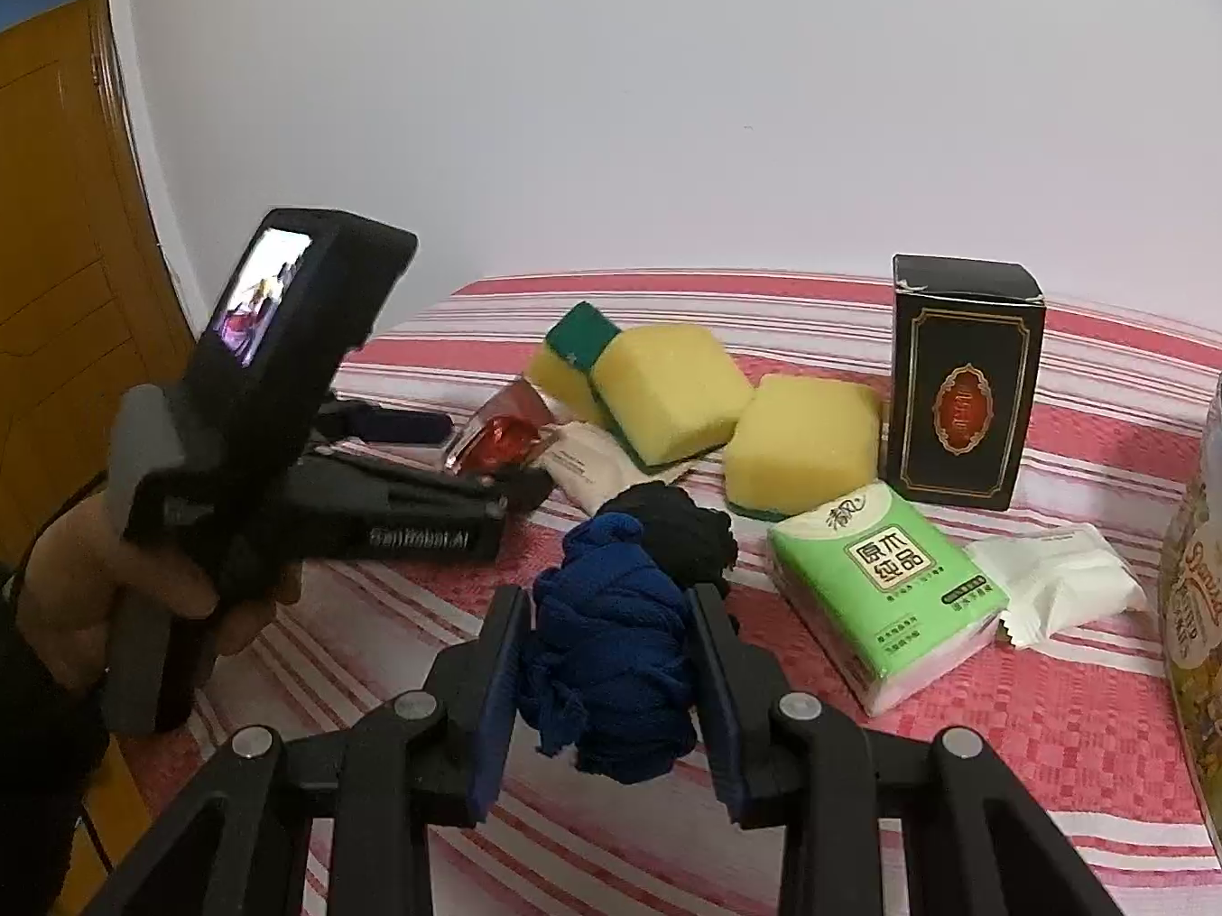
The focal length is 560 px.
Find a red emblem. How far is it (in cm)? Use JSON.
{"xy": [967, 395], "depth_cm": 17.9}
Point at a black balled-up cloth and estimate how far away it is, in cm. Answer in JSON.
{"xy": [682, 526], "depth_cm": 18.1}
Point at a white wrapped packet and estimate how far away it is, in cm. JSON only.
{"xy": [1057, 576], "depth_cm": 14.0}
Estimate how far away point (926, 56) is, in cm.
30.7
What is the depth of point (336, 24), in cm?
54.9
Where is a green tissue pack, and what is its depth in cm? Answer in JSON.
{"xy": [890, 594], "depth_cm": 14.8}
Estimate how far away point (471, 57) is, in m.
0.510
